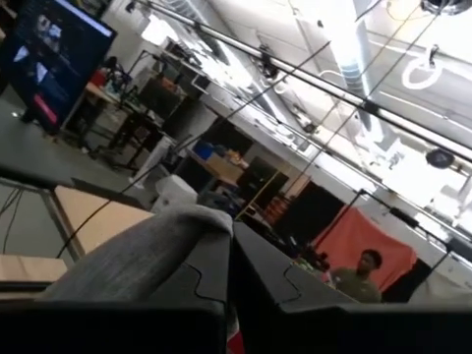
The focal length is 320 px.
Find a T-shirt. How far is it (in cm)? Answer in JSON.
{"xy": [358, 288], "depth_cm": 313.3}
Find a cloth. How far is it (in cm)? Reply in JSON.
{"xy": [354, 236], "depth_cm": 362.3}
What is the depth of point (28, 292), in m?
0.785
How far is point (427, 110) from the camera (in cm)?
363.5
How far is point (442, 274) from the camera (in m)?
3.792
